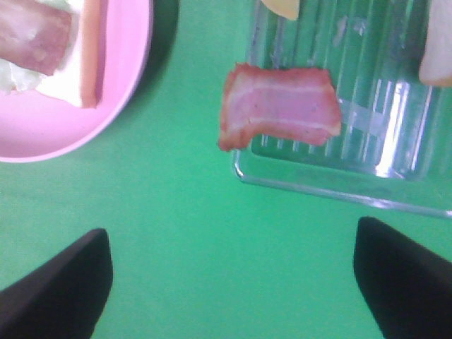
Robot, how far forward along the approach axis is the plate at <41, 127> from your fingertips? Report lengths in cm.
About 15.4cm.
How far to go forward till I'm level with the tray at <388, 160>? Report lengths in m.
0.122m from the fingertips.
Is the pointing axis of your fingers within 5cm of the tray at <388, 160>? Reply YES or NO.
NO
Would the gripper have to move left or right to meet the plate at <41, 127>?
Left, as far as I can tell.
